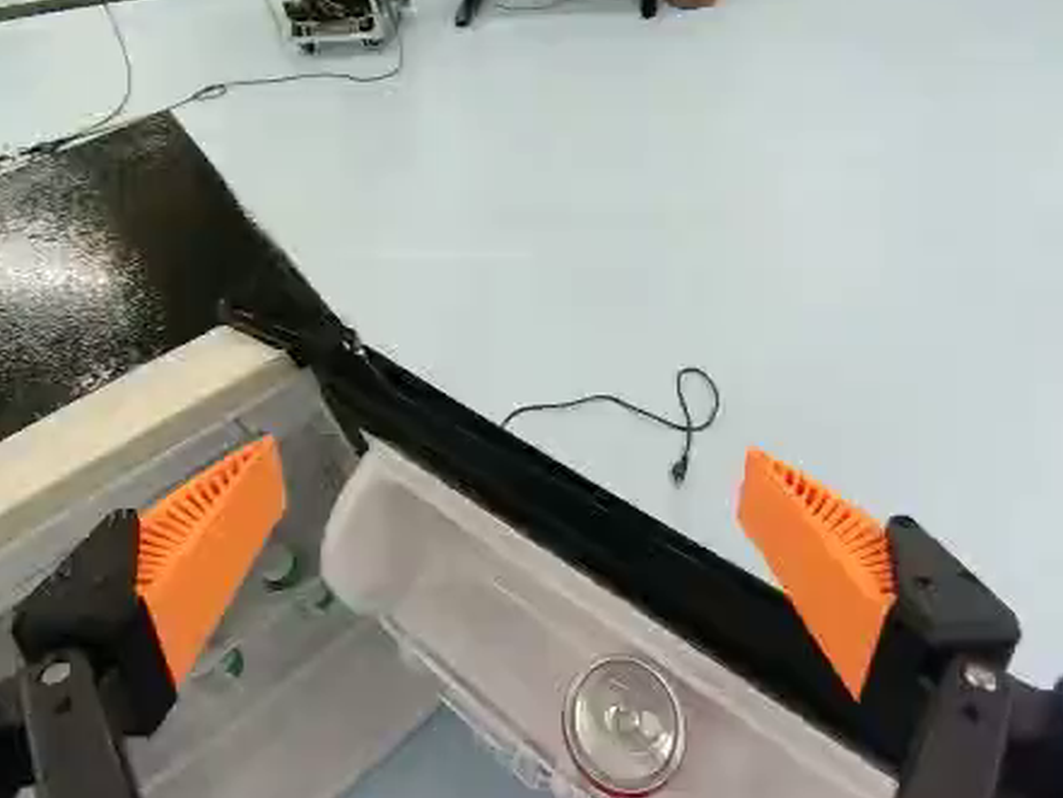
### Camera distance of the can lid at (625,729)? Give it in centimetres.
Roughly 25.7 cm.

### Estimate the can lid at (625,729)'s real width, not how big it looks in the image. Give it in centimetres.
Roughly 5.3 cm.

